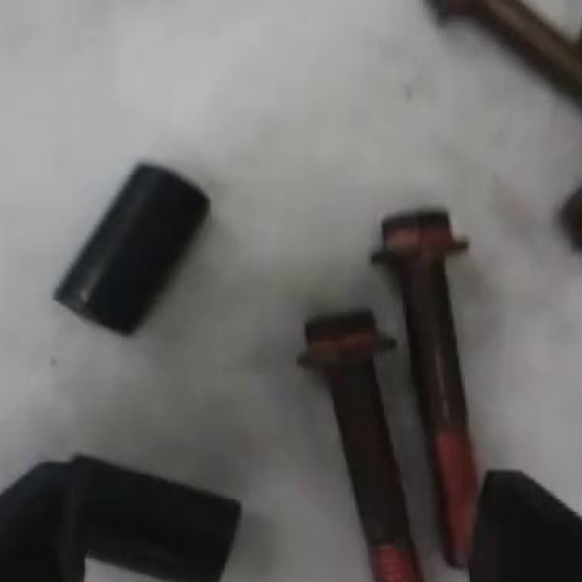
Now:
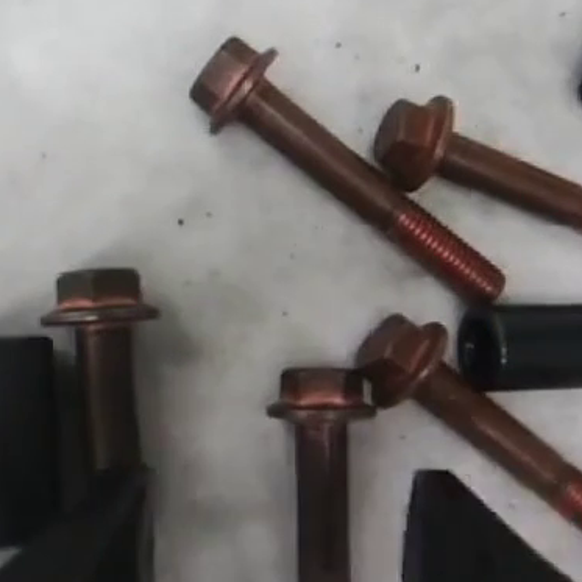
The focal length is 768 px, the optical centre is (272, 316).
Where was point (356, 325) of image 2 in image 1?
[562, 189]
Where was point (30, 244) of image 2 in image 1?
[290, 111]
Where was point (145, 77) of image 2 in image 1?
out of view
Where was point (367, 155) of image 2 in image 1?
[575, 41]
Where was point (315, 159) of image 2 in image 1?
[532, 39]
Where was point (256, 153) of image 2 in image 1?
[476, 40]
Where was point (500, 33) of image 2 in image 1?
out of view
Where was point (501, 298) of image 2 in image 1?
out of view
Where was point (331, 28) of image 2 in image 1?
out of view
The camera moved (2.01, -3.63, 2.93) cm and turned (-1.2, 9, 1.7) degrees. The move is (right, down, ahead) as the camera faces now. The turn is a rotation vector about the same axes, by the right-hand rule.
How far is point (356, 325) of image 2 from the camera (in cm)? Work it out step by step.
In image 1: (562, 189)
Lens distortion: small
With the camera's turn undone = (562, 189) rotated by (1.2, -9, -1.7) degrees = (428, 172)
Disparity in y = 172 - 325 = -153 px
Pixels from centre = 172 - 316 = -144 px
Depth = (focal length * move down - pixels from centre * move ahead) / disparity = (768 * (-3.63) - (-144) * 2.93) / (-153) = (-2787.84 - (-421.92)) / (-153) = -2365.92 / (-153) = 15.5 cm
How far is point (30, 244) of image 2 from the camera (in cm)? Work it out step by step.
In image 1: (290, 111)
Lens distortion: small
With the camera's turn undone = (290, 111) rotated by (1.2, -9, -1.7) degrees = (162, 93)
Disparity in y = 93 - 244 = -151 px
Pixels from centre = 93 - 316 = -223 px
Depth = (focal length * move down - pixels from centre * move ahead) / disparity = (768 * (-3.63) - (-223) * 2.93) / (-151) = (-2787.84 - (-653.39)) / (-151) = -2134.45 / (-151) = 14.1 cm
